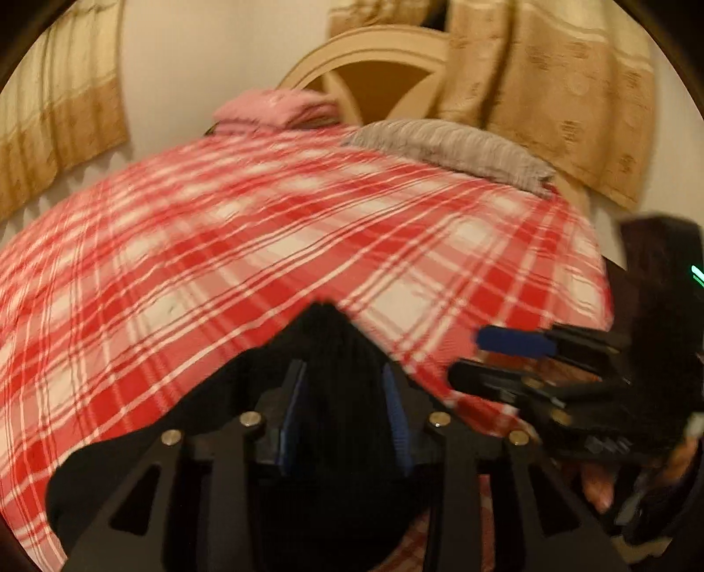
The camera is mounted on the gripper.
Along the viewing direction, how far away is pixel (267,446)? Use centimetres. 6.8 cm
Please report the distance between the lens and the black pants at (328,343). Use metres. 0.210 m
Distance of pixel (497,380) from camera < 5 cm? no
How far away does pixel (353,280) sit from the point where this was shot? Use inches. 10.7 in
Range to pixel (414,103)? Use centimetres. 85.7 cm
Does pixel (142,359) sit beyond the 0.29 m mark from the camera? no
